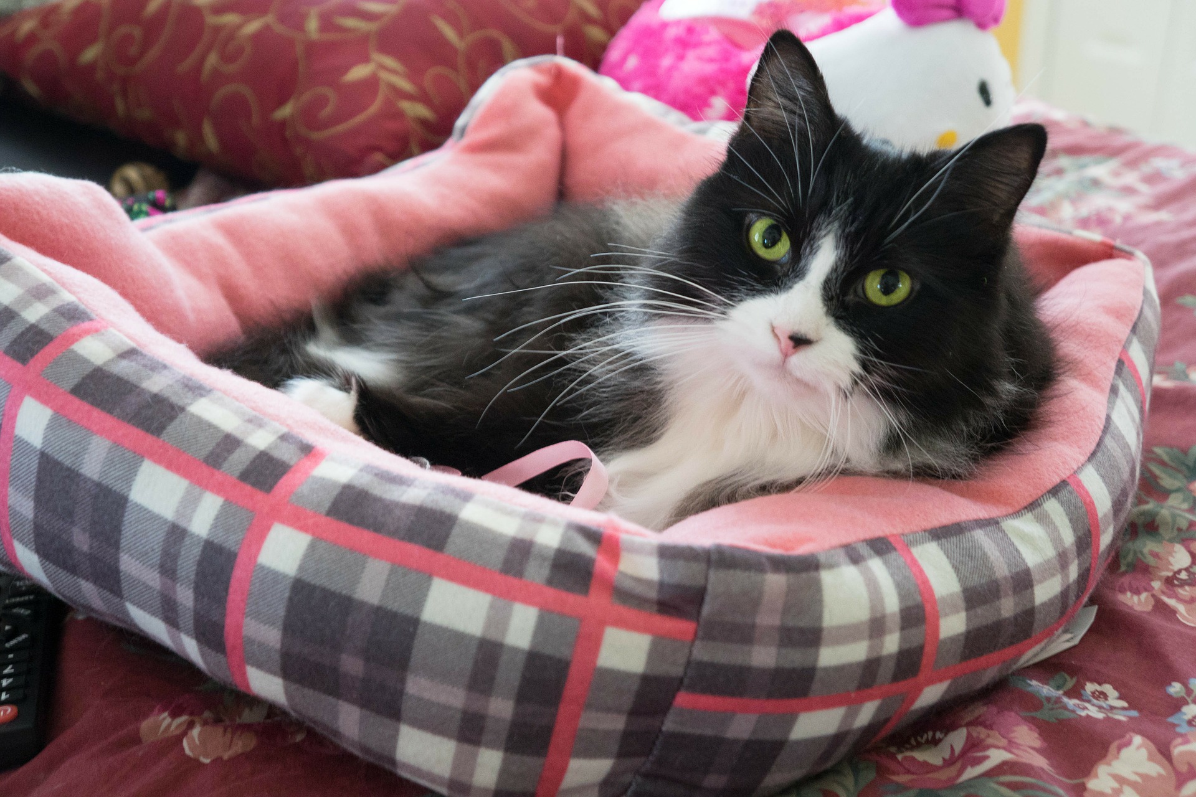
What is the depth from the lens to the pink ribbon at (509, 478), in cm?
75.2
